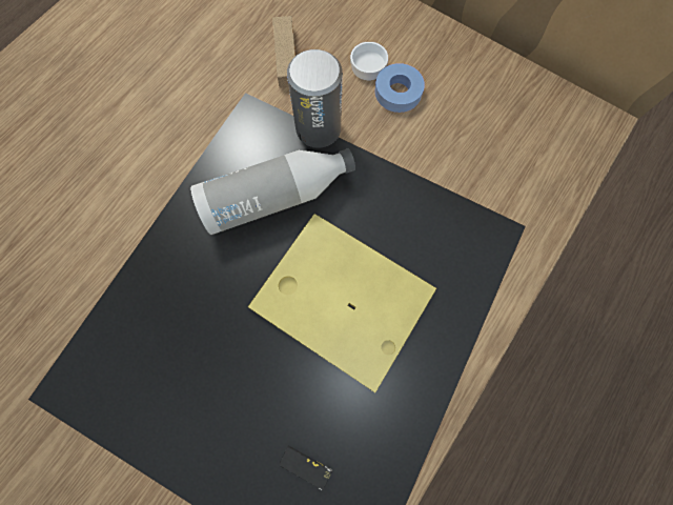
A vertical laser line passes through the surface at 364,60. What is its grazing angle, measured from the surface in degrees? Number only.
90
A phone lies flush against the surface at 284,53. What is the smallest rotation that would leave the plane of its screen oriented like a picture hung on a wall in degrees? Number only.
90
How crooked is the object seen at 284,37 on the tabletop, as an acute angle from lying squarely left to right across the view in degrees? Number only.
84
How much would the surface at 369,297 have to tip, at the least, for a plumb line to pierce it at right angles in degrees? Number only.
0
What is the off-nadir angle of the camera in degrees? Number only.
16
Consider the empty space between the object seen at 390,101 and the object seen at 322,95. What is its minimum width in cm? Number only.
6.8
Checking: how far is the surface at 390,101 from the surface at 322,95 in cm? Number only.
15.3
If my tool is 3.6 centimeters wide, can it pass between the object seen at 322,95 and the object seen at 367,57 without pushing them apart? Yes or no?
Yes.
